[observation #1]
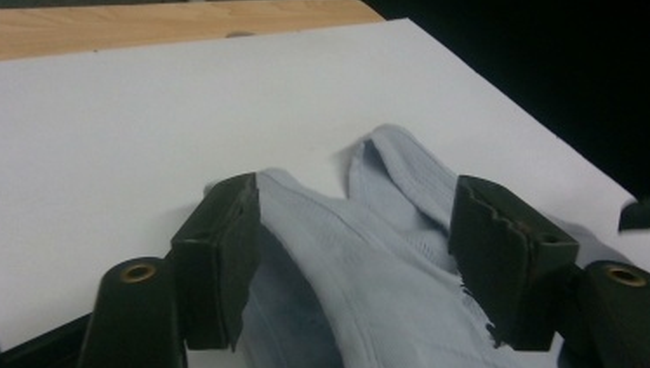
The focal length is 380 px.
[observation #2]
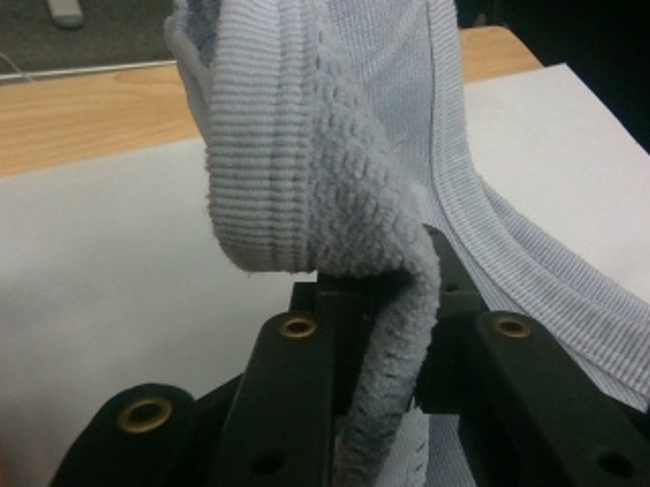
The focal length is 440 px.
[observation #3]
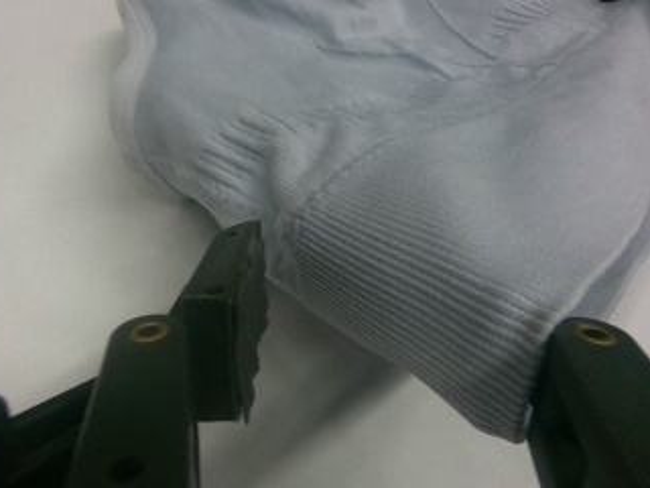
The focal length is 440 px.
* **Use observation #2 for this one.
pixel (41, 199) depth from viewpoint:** 27cm
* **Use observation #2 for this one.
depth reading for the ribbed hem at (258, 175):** 7cm
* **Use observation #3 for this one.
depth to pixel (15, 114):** 20cm
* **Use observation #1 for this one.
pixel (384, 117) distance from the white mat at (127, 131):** 21cm
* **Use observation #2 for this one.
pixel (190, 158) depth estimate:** 32cm
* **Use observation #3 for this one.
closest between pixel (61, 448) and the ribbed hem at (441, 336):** Pixel (61, 448)
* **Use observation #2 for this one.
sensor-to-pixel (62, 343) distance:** 24cm
